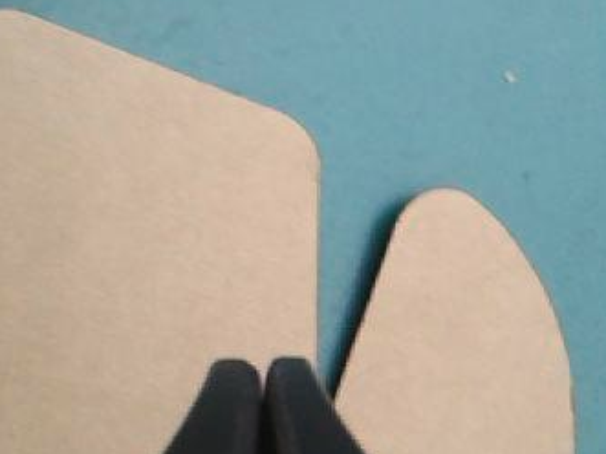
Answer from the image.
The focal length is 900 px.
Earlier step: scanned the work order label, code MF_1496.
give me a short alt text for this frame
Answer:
Two flat tan pieces near dark gripper tips
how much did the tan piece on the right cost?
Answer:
can't tell from the photo
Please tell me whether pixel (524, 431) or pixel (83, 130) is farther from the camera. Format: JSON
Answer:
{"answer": "pixel (524, 431)"}
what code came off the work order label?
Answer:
The work order label code was MF_1496.
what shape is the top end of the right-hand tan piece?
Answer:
rounded, tapering to a blunt tip
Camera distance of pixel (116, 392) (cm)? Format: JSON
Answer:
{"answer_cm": 28.7}
